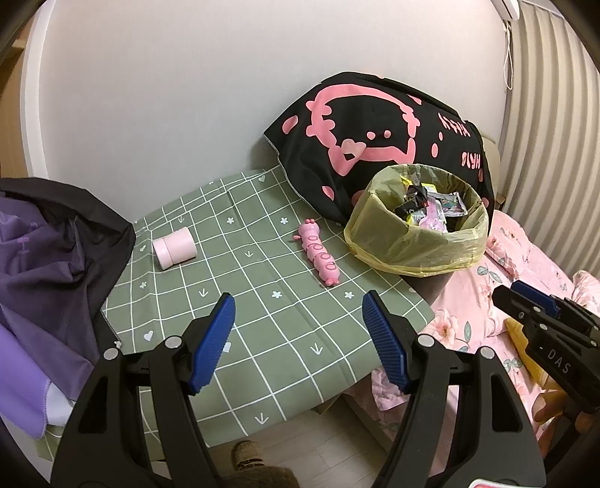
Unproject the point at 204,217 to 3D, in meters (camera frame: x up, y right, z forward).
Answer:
(0.046, -0.186, 0.430)

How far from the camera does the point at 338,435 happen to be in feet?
2.317

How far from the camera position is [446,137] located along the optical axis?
1.849 feet

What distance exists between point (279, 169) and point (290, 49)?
0.908 feet

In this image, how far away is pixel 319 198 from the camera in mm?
423

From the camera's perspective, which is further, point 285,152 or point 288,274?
point 285,152

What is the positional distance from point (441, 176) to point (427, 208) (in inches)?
5.17

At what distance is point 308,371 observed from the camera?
0.224m

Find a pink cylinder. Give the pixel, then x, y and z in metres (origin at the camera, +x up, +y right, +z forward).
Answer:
(174, 249), at (-0.013, -0.194, 0.327)

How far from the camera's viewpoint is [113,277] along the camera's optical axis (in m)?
0.288

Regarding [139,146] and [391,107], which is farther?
[391,107]

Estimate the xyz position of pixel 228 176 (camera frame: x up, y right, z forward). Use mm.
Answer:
(138, -149, 464)

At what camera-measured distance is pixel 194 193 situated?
43.9 cm

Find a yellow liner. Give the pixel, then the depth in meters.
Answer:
(416, 240), 0.289 meters

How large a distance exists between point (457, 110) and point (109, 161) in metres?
1.265

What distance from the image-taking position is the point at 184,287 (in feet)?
1.014

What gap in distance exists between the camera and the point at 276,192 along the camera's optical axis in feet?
1.459

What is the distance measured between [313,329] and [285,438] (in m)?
0.835

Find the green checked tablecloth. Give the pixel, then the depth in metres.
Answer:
(263, 319), 0.280 metres

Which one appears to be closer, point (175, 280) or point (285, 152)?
point (175, 280)
